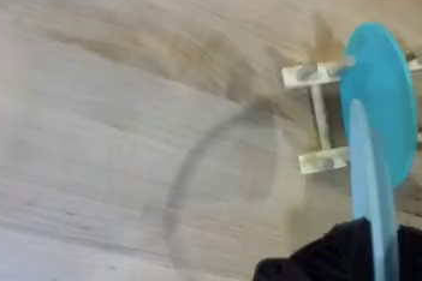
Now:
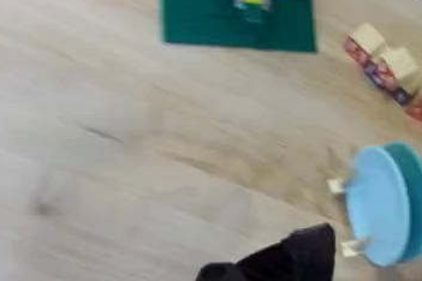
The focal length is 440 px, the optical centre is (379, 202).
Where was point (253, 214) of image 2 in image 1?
[183, 117]
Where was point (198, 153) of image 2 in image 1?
[91, 29]
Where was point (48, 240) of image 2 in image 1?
out of view
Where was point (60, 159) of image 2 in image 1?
out of view
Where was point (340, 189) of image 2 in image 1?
[301, 81]
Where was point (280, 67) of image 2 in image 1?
out of view
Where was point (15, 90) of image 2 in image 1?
out of view
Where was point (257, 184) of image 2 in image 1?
[185, 74]
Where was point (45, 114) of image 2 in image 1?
out of view
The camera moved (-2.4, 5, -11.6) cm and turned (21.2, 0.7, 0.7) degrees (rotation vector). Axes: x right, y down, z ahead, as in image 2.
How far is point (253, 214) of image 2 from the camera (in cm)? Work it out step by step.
Match in image 1: (183, 117)
Lens distortion: small
With the camera's turn undone = (183, 117) rotated by (-21.2, -0.7, -0.7) degrees = (177, 284)
Shift in x = 177 − 253 = -76 px
Pixels from centre = 177 − 379 = -202 px
Depth = (focal length × move right − pixels from centre × move ahead) ÷ shift = (440 × (-2.4) − (-202) × (-11.6)) ÷ (-76) = (-1056 − 2343.2) ÷ (-76) = -3399.2 ÷ (-76) = 44.7 cm
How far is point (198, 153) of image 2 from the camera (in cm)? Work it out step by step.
Match in image 1: (91, 29)
Lens distortion: small
With the camera's turn undone = (91, 29) rotated by (-21.2, -0.7, -0.7) degrees = (102, 203)
Shift in x = 102 − 198 = -96 px
Pixels from centre = 102 − 379 = -277 px
Depth = (focal length × move right − pixels from centre × move ahead) ÷ shift = (440 × (-2.4) − (-277) × (-11.6)) ÷ (-96) = (-1056 − 3213.2) ÷ (-96) = -4269.2 ÷ (-96) = 44.5 cm
